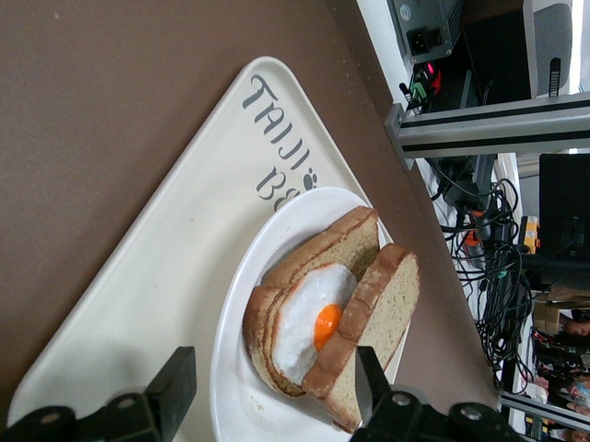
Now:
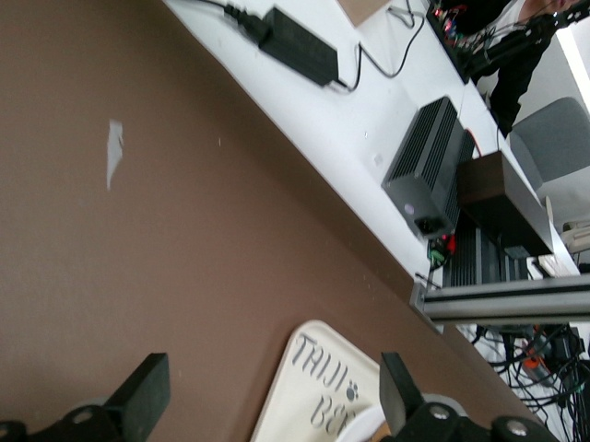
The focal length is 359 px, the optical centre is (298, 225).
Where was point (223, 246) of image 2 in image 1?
out of view
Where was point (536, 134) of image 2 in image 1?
hidden
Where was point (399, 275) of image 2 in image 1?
[380, 85]
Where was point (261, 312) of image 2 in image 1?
[206, 13]
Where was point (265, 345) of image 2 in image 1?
[207, 62]
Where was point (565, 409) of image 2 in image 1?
[484, 292]
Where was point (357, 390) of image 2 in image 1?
[315, 182]
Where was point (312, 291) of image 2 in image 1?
[281, 34]
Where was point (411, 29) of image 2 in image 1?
out of view
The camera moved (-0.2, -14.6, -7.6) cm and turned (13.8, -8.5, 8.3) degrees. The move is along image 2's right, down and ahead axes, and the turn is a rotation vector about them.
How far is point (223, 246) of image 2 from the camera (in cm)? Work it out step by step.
Same point in image 1: out of view, so can't triangulate
Depth ≈ 31.2 cm
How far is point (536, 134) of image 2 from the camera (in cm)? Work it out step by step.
Same point in image 1: hidden, so can't triangulate
Depth ≈ 168.2 cm
